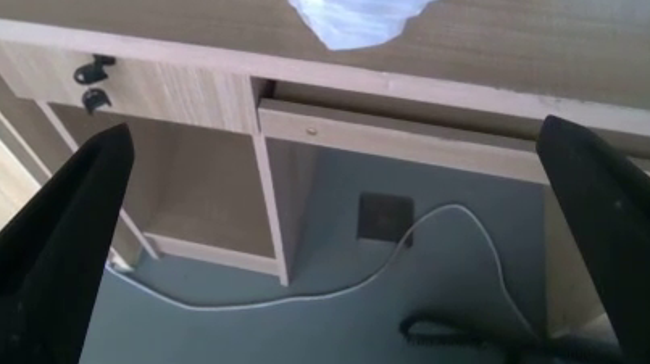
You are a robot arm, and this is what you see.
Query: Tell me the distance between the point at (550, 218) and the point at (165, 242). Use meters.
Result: 0.803
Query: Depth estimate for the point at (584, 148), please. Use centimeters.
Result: 11.3
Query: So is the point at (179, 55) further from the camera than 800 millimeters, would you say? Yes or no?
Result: no
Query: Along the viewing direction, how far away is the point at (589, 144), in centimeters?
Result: 11.4
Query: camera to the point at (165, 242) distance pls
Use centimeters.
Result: 102.0
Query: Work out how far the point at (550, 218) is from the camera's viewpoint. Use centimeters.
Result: 114.8
